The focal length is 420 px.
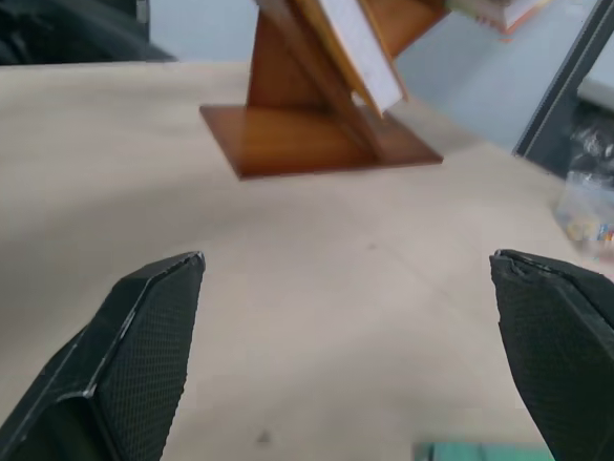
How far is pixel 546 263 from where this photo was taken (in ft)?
0.271

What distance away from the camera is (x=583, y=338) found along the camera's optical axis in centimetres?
6.6

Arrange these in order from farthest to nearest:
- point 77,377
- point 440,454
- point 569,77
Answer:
point 569,77, point 440,454, point 77,377

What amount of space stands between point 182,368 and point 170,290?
1.8 centimetres

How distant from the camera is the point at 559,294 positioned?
0.240 ft

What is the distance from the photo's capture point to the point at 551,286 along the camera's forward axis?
76mm

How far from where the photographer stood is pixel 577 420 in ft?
0.222

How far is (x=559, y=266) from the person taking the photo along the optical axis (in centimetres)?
8.1

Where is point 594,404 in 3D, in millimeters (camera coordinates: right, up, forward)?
(45, -27, 64)

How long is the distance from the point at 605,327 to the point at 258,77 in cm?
51.5

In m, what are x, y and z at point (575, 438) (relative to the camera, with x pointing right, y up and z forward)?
(0.045, -0.035, 0.068)

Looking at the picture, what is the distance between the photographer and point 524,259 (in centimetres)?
8.7

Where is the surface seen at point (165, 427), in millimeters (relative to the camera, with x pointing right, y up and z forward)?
(-27, -37, 78)

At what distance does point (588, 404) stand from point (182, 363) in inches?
2.94

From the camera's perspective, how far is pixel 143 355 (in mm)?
69

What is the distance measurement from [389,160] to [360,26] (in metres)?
0.199

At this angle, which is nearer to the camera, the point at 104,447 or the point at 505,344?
the point at 104,447

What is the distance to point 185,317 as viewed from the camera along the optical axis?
9.2cm

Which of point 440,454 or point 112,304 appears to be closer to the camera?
point 112,304

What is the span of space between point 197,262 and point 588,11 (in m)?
0.945

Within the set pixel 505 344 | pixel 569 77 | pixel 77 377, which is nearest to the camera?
pixel 77 377

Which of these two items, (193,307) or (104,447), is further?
(193,307)
